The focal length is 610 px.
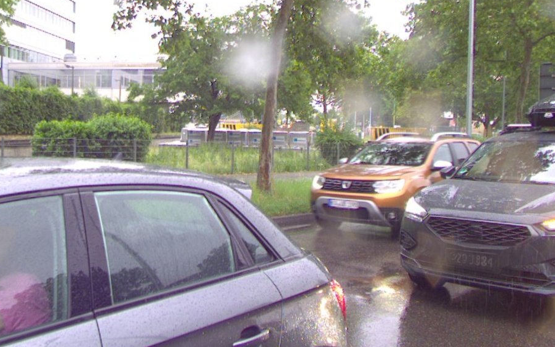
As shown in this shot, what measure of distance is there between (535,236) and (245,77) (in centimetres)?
2776

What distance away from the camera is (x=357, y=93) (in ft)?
178

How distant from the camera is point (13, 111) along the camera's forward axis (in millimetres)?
22324

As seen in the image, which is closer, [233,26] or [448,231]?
[448,231]

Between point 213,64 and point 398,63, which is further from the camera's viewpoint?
point 213,64

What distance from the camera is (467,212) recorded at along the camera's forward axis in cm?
587

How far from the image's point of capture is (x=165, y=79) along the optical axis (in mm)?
34671

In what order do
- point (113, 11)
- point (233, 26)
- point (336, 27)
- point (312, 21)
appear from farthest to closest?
point (233, 26)
point (336, 27)
point (312, 21)
point (113, 11)

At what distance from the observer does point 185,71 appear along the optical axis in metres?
32.4

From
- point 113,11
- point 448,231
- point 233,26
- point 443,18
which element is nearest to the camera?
point 448,231

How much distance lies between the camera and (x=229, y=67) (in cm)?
3304

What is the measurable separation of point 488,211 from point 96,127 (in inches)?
667

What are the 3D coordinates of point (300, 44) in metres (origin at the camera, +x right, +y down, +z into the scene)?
(0.55, -3.22, 16.12)

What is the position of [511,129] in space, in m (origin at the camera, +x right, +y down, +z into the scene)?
(2.69, -0.52, 7.96)

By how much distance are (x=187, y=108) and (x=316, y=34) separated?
65.1 ft

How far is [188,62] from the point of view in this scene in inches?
1295

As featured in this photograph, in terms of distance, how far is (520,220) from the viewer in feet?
18.7

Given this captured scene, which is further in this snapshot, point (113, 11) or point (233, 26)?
point (233, 26)

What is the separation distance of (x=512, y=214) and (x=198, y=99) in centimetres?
3164

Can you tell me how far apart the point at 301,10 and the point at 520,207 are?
1089 centimetres

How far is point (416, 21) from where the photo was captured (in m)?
26.4

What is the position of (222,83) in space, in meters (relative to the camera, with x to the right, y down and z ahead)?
(-2.91, -4.55, 31.98)

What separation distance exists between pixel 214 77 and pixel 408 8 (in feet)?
38.2
